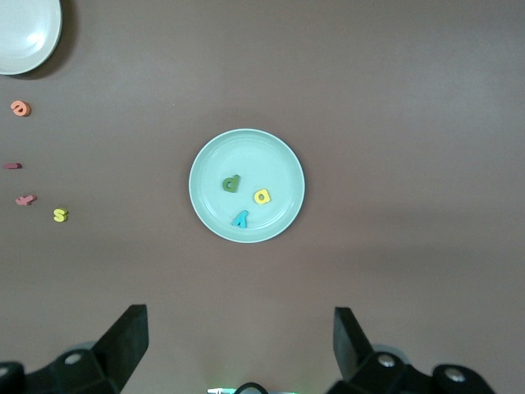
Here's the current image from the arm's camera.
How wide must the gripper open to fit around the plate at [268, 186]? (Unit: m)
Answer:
~0.199 m
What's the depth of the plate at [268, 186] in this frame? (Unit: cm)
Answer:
~56.2 cm
